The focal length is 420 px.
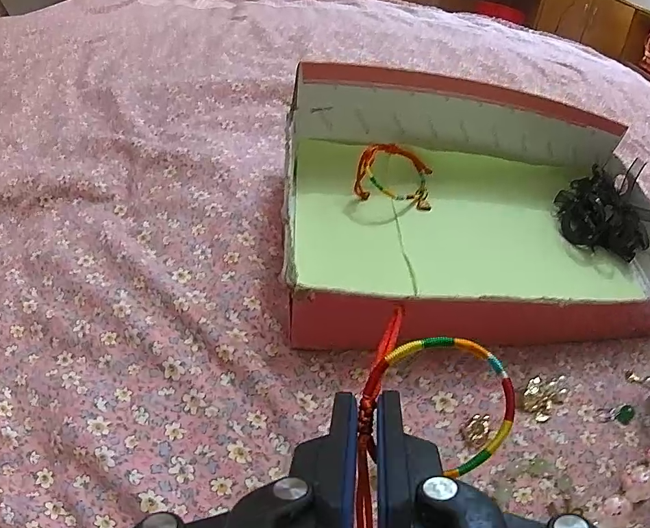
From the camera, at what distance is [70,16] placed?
0.592 metres

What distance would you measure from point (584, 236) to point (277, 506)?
29.9cm

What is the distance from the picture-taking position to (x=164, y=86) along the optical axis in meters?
0.412

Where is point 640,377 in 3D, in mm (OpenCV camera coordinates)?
(194, 67, 200)

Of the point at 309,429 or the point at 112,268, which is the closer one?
the point at 309,429

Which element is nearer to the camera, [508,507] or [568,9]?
[508,507]

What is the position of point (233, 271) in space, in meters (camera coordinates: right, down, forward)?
(-0.052, 0.004, 0.234)

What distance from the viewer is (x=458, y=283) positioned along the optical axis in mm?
244

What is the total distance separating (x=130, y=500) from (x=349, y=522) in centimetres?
12.5

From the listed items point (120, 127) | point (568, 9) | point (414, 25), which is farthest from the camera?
point (568, 9)

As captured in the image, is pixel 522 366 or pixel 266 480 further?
pixel 522 366

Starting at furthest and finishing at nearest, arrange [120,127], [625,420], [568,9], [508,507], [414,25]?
[568,9], [414,25], [120,127], [625,420], [508,507]

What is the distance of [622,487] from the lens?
149 mm

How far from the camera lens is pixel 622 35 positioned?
1606 mm

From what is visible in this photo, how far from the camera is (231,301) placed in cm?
22.0

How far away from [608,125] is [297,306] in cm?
28.9

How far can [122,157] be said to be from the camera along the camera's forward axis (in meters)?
0.316

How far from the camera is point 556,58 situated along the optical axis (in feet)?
2.755

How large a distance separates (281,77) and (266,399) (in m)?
0.366

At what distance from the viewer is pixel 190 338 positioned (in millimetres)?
202

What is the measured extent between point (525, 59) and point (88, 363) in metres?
0.676

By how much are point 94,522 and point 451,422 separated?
0.565 ft

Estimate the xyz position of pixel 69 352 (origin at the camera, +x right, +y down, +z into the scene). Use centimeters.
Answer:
(-13.7, 4.3, 19.1)
